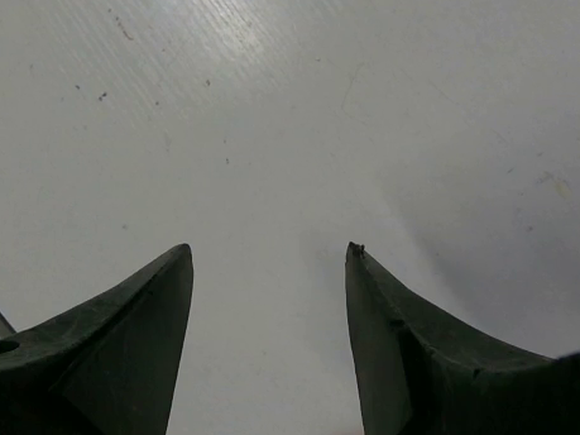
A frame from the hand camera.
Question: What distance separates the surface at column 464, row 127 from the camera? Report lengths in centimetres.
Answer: 21.2 cm.

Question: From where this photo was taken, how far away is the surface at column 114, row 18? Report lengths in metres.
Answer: 0.242 m.

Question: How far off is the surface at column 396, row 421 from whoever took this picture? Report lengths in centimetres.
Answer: 8.1 cm.

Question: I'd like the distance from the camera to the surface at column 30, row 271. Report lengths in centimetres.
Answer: 32.3 cm.

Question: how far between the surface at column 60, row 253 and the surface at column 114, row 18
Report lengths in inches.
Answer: 5.9 in.

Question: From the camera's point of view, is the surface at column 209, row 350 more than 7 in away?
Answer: Yes.

